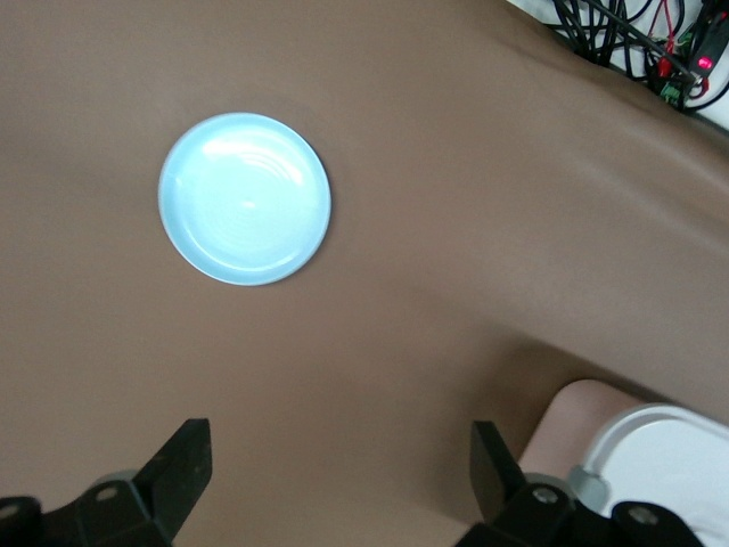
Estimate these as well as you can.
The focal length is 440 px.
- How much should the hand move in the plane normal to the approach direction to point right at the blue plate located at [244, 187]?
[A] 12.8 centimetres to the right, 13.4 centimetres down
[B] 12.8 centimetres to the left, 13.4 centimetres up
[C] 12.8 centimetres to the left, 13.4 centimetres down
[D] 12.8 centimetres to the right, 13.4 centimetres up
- [B] 12.8 centimetres to the left, 13.4 centimetres up
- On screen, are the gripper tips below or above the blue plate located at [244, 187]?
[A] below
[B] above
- [A] below
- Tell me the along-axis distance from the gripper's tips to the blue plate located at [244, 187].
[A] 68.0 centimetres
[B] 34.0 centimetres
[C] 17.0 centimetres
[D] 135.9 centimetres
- [B] 34.0 centimetres
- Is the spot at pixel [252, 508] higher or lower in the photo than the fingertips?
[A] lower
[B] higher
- [A] lower
